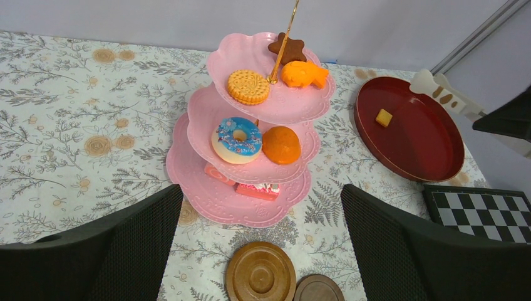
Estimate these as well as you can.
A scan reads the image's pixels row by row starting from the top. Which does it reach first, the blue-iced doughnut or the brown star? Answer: the brown star
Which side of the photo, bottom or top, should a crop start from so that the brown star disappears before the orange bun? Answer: top
